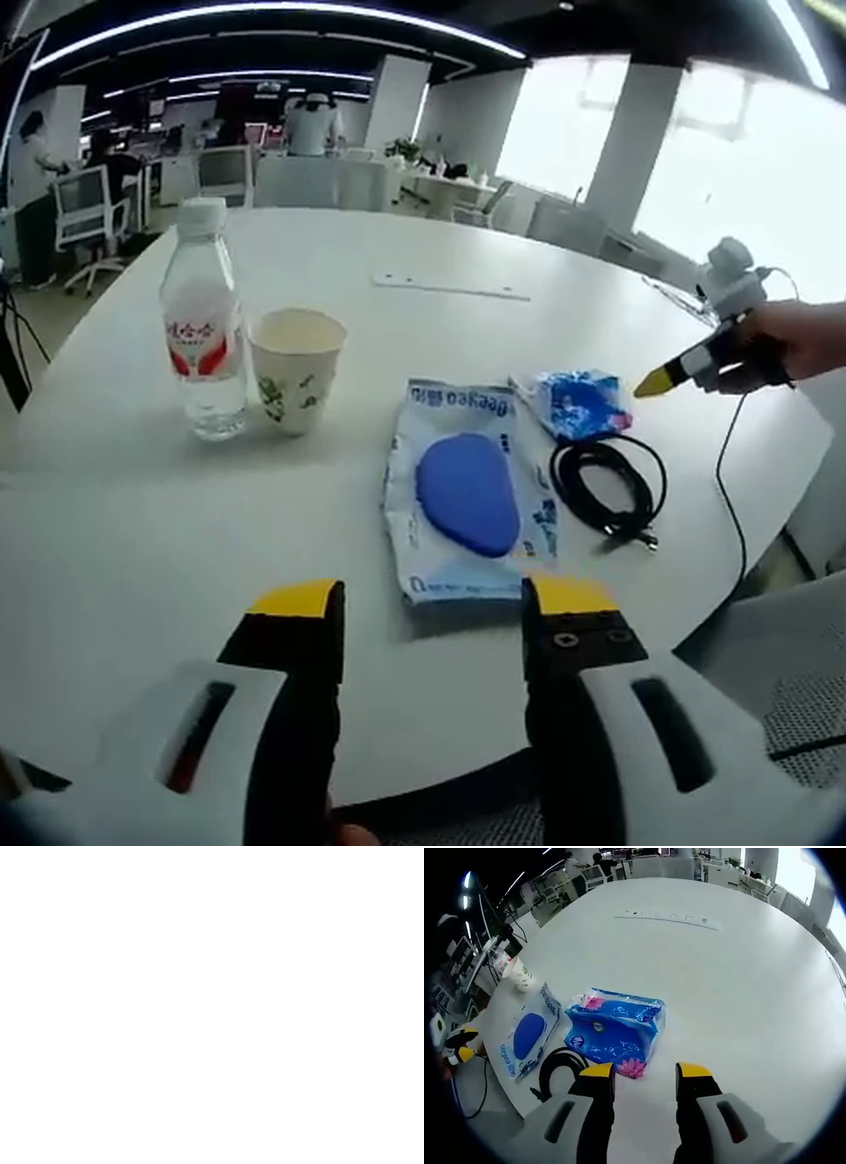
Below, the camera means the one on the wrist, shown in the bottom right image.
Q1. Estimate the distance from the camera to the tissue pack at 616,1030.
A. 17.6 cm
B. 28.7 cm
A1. A. 17.6 cm

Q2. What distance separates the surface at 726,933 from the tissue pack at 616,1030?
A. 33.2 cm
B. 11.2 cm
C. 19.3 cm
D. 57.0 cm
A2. A. 33.2 cm

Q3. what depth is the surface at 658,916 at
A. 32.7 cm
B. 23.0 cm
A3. A. 32.7 cm

